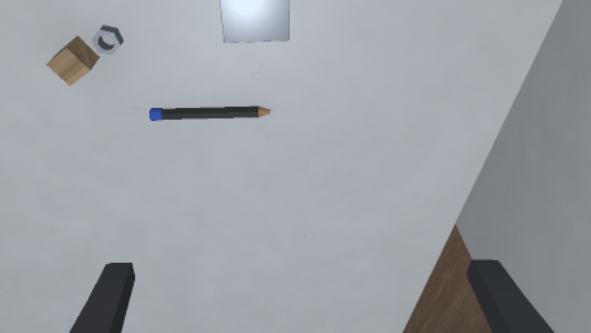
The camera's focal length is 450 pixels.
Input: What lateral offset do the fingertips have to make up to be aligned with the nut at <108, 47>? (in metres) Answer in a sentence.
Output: Taken left-right from the claw, the nut at <108, 47> is located 0.128 metres left.
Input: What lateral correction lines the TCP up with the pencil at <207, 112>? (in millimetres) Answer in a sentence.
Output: Seen from the wrist camera, the pencil at <207, 112> is offset from the fingertips by 53 millimetres left.
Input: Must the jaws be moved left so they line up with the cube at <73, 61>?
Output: Yes.
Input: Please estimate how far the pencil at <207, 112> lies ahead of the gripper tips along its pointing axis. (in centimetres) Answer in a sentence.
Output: In the gripper's forward direction, the gap from the tips to the pencil at <207, 112> measures 24.4 centimetres.
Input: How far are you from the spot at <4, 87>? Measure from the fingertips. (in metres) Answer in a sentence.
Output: The spot at <4, 87> is located 0.352 metres from the end effector's fingertips.
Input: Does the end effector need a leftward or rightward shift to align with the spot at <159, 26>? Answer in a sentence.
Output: Relative to my fingers, the spot at <159, 26> is on my left.
